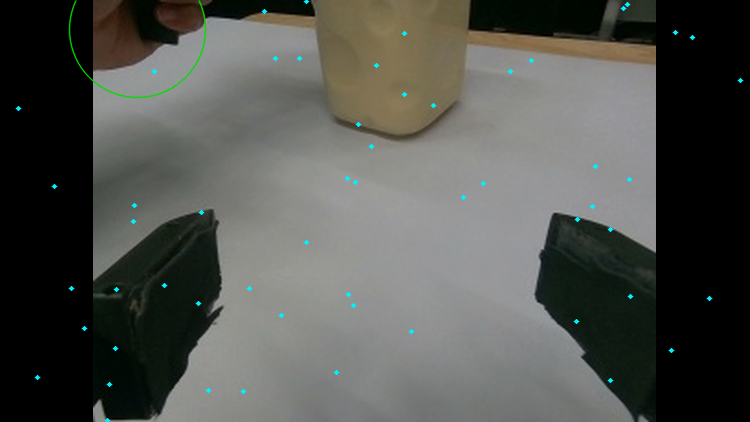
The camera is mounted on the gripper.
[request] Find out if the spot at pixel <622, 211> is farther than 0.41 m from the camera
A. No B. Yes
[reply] A.
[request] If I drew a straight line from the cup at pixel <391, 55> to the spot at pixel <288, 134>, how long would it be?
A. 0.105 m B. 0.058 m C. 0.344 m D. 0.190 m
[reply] A.
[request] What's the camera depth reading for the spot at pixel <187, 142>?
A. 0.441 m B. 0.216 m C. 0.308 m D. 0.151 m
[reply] C.
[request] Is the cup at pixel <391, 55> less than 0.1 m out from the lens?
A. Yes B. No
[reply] B.
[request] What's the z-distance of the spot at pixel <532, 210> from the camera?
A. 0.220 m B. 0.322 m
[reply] A.
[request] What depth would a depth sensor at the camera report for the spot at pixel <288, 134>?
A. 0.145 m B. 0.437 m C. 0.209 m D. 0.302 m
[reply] D.
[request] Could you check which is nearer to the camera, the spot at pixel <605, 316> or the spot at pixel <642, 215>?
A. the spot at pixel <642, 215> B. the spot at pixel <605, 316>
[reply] B.
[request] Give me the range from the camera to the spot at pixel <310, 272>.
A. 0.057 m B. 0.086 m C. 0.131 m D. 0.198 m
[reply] D.
